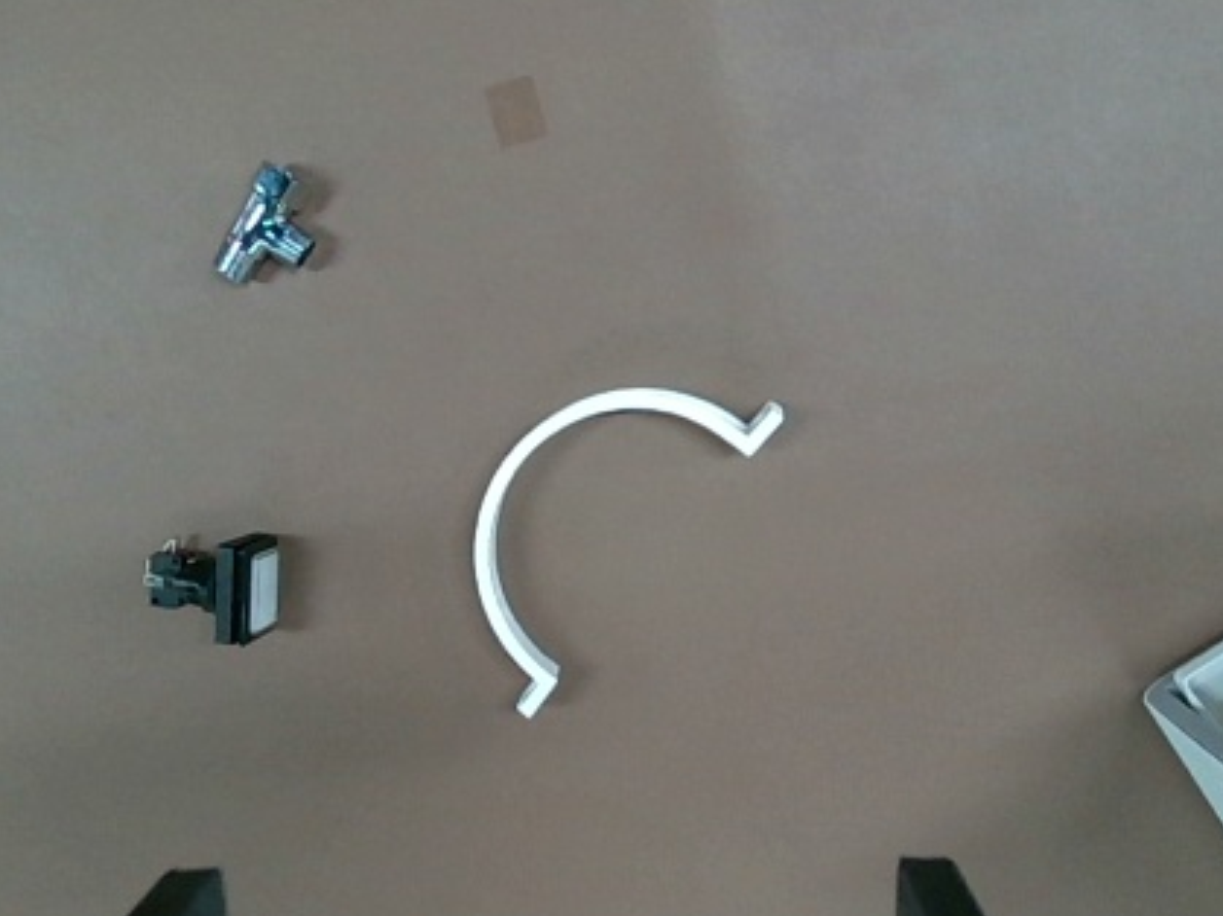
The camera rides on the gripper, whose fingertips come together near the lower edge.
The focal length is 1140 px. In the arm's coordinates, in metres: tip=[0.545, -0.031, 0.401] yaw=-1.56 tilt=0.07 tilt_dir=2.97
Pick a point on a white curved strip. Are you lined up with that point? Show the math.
White curved strip: pixel (626, 401)
Going straight down, the gripper lands at: (629, 455)
Error right in the picture ≈ -0.001 m
Error up in the picture ≈ 0.028 m
Picture right, in the arm's axes = (cos(yaw), sin(yaw)) = (cos(-1.56), sin(-1.56)) = (0.011, -1.000)
Picture up, in the arm's axes = (-sin(yaw), cos(yaw)) = (1.000, 0.011)
Move = error right * picture right + error up * picture up = -0.001 * (0.011, -1.000) + 0.028 * (1.000, 0.011) = (0.028, 0.001) m
Target = tip + move = (0.545, -0.031) + (0.028, 0.001) = (0.573, -0.030) m
Length of the move = sqrt(0.028^2 + 0.001^2) = 0.028 m
Lined up (within 0.02 m)? 0.028 >= 0.02, so no
